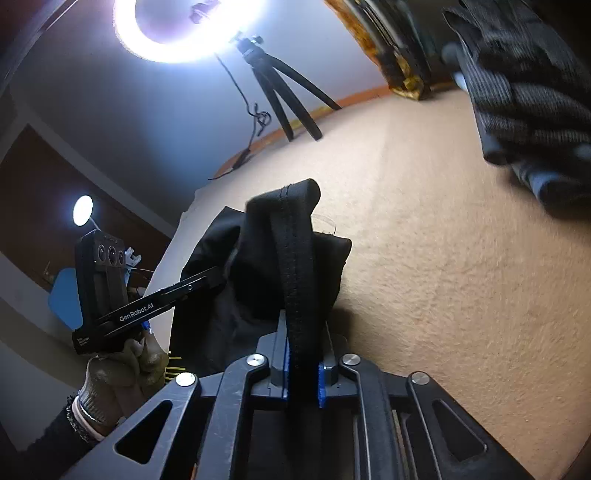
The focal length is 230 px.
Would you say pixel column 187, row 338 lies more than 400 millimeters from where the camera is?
No
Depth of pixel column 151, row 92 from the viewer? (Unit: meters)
0.461 meters
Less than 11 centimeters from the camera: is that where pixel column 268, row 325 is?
No
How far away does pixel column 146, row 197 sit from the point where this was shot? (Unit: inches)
52.4 inches
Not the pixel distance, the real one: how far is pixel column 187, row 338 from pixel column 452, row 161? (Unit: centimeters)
29.2 centimeters
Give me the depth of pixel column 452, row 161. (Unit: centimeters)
14.9 centimeters
